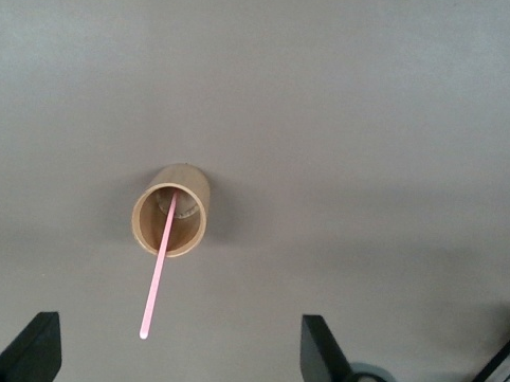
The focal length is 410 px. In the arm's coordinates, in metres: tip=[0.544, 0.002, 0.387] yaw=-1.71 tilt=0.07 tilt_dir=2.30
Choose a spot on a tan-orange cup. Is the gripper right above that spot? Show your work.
Tan-orange cup: pixel (189, 180)
Where the gripper would land: (213, 170)
Gap right in the picture ≈ -0.024 m
Gap up in the picture ≈ 0.002 m
Picture right, in the arm's axes = (cos(yaw), sin(yaw)) = (cos(-1.71), sin(-1.71)) = (-0.139, -0.990)
Picture up, in the arm's axes = (-sin(yaw), cos(yaw)) = (0.990, -0.139)
Move = gap right · picture right + gap up · picture up = -0.024 · (-0.139, -0.990) + 0.002 · (0.990, -0.139) = (0.005, 0.023) m
Target = tip + move = (0.544, 0.002) + (0.005, 0.023) = (0.549, 0.025) m
Distance to move = √(0.005² + 0.023²) = 0.024 m
Lined up (within 0.02 m)? 0.024 ≥ 0.02, so no
